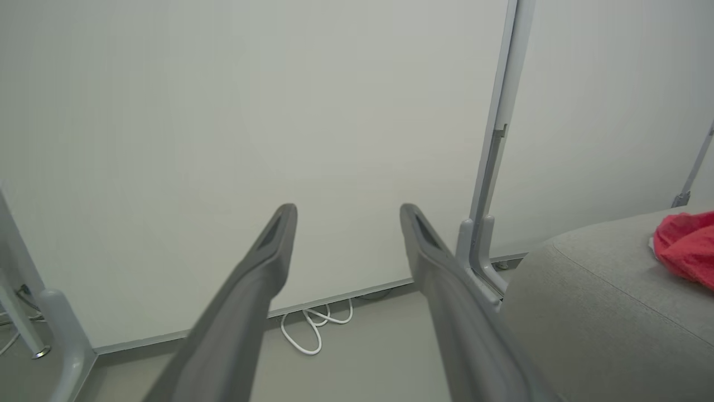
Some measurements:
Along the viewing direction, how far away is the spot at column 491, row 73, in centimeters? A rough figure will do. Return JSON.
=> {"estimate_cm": 62}
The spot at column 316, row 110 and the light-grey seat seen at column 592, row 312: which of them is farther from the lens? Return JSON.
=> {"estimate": "spot at column 316, row 110"}
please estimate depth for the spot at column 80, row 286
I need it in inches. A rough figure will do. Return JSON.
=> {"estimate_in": 19}
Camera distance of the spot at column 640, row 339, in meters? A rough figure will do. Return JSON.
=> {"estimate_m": 0.33}
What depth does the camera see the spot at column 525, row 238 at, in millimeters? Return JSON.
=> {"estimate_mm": 885}
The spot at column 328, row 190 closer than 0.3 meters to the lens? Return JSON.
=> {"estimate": false}
